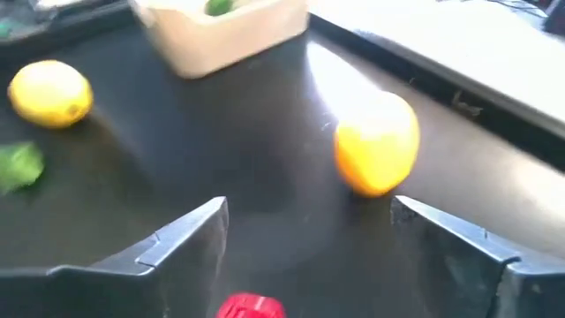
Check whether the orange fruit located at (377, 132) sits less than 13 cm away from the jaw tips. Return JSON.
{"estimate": true}
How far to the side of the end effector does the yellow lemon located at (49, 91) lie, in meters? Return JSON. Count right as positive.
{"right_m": -0.214}
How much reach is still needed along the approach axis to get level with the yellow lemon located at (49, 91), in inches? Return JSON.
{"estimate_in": 5.9}
